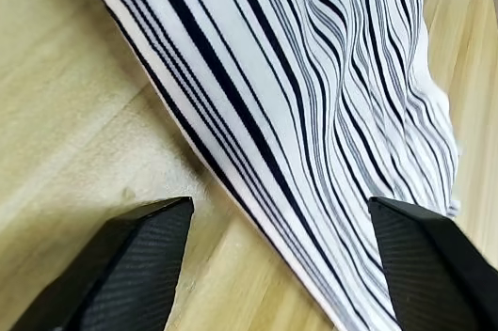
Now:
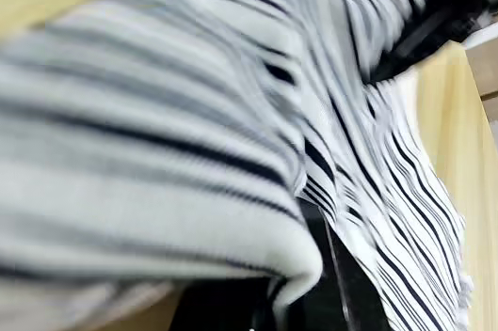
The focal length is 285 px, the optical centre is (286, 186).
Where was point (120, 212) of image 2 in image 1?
[270, 102]
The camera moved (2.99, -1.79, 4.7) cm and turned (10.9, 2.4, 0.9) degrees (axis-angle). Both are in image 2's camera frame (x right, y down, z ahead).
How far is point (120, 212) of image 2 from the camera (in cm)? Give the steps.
Match in image 1: (270, 102)
Lens distortion: small
With the camera's turn undone = (270, 102) rotated by (-10.9, -2.4, -0.9) degrees = (258, 159)
Disparity in x = 258 - 120 = 138 px
Pixels from centre = 258 - 286 = -28 px
Depth = (focal length · move right - pixels from centre · move ahead) / disparity = (285 · 2.99 - (-28) · 4.7) / 138 = (852.15 - (-131.6)) / 138 = 983.75 / 138 = 7.1 cm
